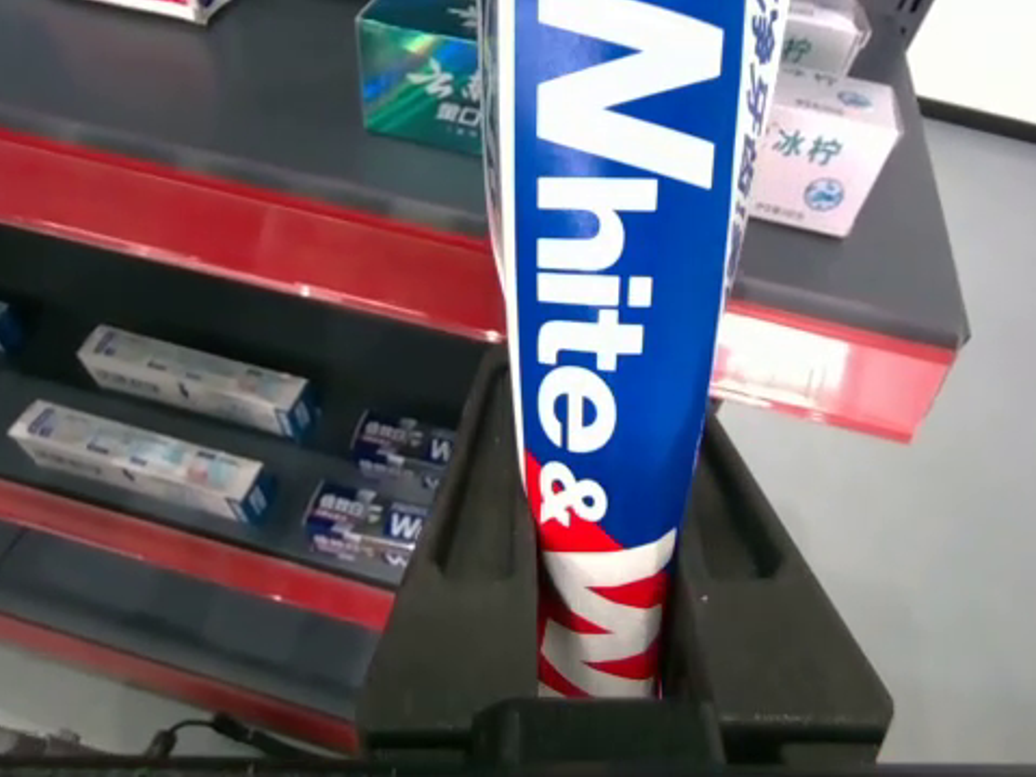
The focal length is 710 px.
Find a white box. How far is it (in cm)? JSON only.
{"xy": [831, 135], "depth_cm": 27.8}
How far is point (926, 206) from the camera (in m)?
0.330
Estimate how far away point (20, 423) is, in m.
0.712
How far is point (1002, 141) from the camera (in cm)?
218.9
